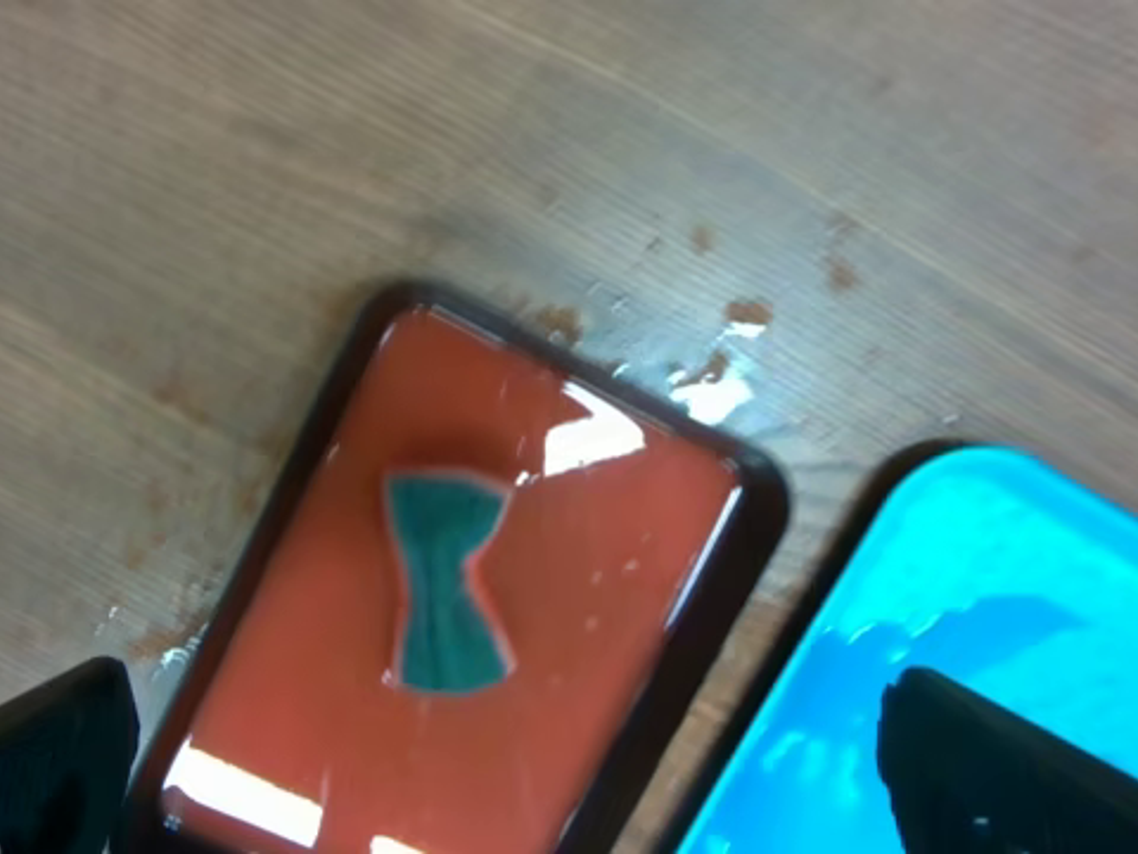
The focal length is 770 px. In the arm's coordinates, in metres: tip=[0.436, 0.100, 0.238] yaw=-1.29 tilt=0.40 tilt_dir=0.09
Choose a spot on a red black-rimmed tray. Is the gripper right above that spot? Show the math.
Red black-rimmed tray: pixel (461, 428)
Going straight down, the gripper lands at: (466, 478)
Offset right in the image ≈ -0.002 m
Offset up in the image ≈ 0.018 m
Image right, in the arm's axes = (cos(yaw), sin(yaw)) = (cos(-1.29), sin(-1.29)) = (0.277, -0.961)
Image up, in the arm's axes = (-sin(yaw), cos(yaw)) = (0.961, 0.277)
Move = offset right × image right + offset up × image up = -0.002 × (0.277, -0.961) + 0.018 × (0.961, 0.277) = (0.017, 0.007) m
New position = tip + move = (0.436, 0.100) + (0.017, 0.007) = (0.453, 0.107) m
Length of the move = √(0.017² + 0.007²) = 0.018 m
Lined up (within 0.02 m)? 0.018 < 0.02, so yes
